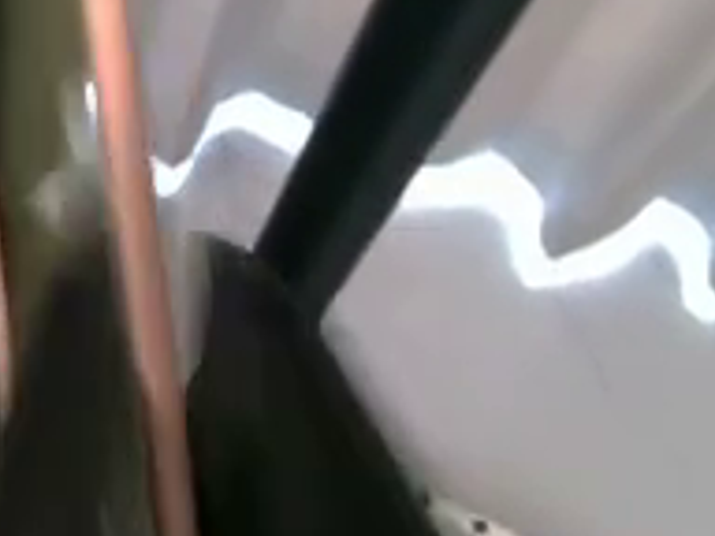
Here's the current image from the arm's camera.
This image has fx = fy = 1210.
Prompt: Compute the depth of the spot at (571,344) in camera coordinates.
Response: 4.6 ft

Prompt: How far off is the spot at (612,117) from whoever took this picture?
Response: 4.4 ft

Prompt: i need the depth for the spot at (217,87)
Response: 4.5 ft

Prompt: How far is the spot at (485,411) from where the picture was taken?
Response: 4.4 ft

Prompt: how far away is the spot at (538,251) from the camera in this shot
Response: 4.8 ft

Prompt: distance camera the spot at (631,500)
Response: 4.5 ft

